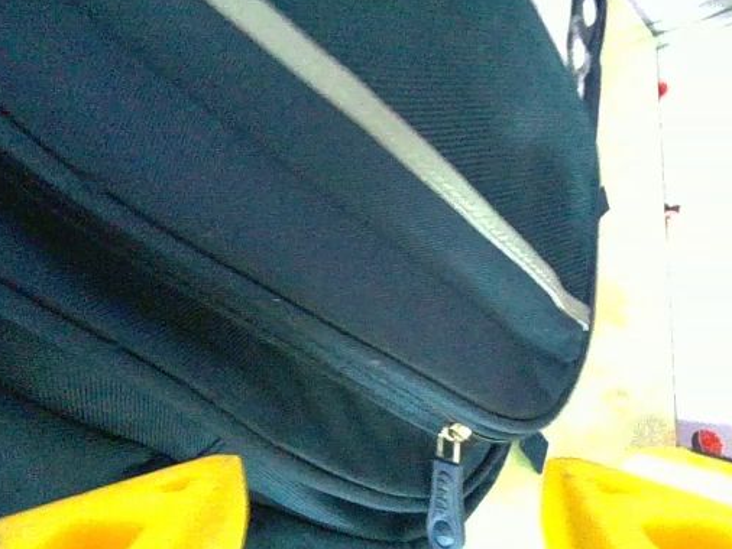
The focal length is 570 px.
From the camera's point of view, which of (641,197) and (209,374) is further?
(641,197)

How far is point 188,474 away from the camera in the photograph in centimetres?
8.3

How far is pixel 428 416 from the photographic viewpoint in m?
0.167

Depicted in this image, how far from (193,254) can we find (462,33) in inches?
4.67

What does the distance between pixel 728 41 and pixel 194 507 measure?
85.6 centimetres

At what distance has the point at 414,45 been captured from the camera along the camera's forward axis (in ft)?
0.537

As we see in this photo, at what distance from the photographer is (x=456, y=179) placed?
0.559 ft

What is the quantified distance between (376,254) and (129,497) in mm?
88

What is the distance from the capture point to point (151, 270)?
0.118 m

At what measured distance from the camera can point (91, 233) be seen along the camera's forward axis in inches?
4.41

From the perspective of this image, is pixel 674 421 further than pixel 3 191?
Yes

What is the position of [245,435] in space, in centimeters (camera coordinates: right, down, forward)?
(-2.8, 3.8, 13.4)

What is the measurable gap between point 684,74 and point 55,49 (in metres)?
0.826

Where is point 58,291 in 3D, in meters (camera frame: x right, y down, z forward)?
(-0.058, 0.003, 0.108)

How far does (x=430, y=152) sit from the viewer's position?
0.161 meters

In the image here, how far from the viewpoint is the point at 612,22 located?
60.6 centimetres

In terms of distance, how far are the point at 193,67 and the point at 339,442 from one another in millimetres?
100

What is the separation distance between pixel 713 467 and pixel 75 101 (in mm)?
235

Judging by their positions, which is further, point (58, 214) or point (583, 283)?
point (583, 283)

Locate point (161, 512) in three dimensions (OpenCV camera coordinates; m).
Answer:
(-0.026, 0.030, 0.072)

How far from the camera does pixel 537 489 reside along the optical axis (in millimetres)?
401

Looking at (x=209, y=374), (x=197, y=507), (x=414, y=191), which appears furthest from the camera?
(x=414, y=191)

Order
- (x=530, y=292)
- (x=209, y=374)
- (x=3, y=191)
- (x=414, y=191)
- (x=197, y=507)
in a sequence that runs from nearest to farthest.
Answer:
(x=197, y=507), (x=3, y=191), (x=209, y=374), (x=414, y=191), (x=530, y=292)
